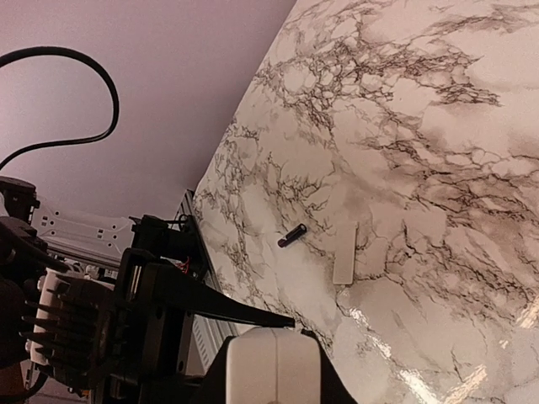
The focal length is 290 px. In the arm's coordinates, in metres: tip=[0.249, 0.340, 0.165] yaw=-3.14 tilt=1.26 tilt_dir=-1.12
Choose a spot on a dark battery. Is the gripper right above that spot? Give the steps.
Dark battery: at (292, 236)
Where the gripper would land: (436, 336)
Gap right in the image: about -0.144 m
Gap up in the image: about 0.140 m
Image right, in the arm's axes = (cos(yaw), sin(yaw)) = (cos(-3.14), sin(-3.14)) = (-1.000, -0.002)
Image up, in the arm's axes = (-sin(yaw), cos(yaw)) = (0.002, -1.000)
Move = gap right * image right + gap up * image up = -0.144 * (-1.000, -0.002) + 0.140 * (0.002, -1.000) = (0.144, -0.140) m
New position = tip + move = (0.249, 0.340) + (0.144, -0.140) = (0.393, 0.200) m
Distance to move = sqrt(0.144^2 + (-0.140)^2) = 0.201 m
Lined up (within 0.02 m)? 0.201 >= 0.02, so no
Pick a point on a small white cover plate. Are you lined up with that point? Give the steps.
Small white cover plate: at (343, 252)
Where the gripper would land: (436, 336)
Gap right in the image: about -0.076 m
Gap up in the image: about 0.097 m
Image right, in the arm's axes = (cos(yaw), sin(yaw)) = (cos(-3.14), sin(-3.14)) = (-1.000, -0.002)
Image up, in the arm's axes = (-sin(yaw), cos(yaw)) = (0.002, -1.000)
Move = gap right * image right + gap up * image up = -0.076 * (-1.000, -0.002) + 0.097 * (0.002, -1.000) = (0.076, -0.097) m
New position = tip + move = (0.249, 0.340) + (0.076, -0.097) = (0.325, 0.243) m
Distance to move = sqrt(0.076^2 + (-0.097)^2) = 0.123 m
Lined up (within 0.02 m)? 0.123 >= 0.02, so no
